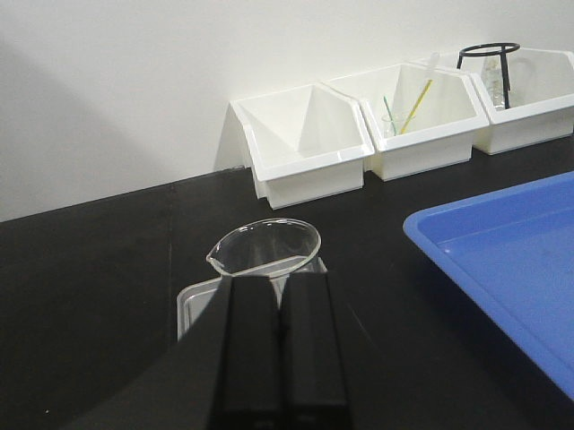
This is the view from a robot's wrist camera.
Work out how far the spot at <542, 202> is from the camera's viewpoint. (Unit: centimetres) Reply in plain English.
Measured from the camera, the spot at <542, 202> is 45.1 cm away.
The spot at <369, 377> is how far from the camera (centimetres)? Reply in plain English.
The camera depth at the spot at <369, 377> is 7.8 cm.
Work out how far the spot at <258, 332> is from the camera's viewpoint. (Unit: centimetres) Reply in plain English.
The spot at <258, 332> sits 9.4 cm from the camera.
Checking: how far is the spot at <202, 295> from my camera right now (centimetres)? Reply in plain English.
Seen from the camera, the spot at <202, 295> lies at a depth of 43.4 cm.
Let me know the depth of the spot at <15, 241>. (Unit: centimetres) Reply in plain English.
The distance from the camera to the spot at <15, 241> is 64.1 cm.
